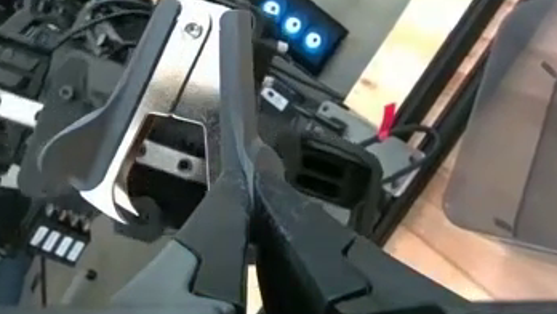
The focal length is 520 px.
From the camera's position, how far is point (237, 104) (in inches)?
5.45

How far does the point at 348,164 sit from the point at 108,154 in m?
0.11

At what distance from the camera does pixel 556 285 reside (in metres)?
0.42

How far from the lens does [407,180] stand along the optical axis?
0.53m

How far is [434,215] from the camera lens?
0.52 metres

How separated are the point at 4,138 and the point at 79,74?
0.133ft

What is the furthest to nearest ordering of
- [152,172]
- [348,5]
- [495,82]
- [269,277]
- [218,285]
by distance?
[348,5]
[495,82]
[152,172]
[269,277]
[218,285]

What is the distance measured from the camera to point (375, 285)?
0.07 metres

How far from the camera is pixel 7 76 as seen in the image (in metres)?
0.20

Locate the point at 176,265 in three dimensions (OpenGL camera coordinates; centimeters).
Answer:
(-1.3, -1.4, -6.8)

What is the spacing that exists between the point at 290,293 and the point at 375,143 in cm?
49.4

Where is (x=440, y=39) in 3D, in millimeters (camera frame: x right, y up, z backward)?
(181, 134, -606)

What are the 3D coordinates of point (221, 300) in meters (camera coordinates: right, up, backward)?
(-0.007, -0.016, -0.060)

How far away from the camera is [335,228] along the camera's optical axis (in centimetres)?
8.0

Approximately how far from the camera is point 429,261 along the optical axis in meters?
0.50

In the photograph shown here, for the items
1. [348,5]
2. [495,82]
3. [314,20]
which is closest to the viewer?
[495,82]

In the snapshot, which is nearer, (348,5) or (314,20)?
(314,20)

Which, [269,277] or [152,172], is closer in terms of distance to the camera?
[269,277]

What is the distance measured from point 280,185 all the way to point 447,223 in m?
0.44

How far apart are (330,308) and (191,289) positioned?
1.6 centimetres

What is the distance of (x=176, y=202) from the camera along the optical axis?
0.621 feet

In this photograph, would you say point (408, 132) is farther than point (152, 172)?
Yes
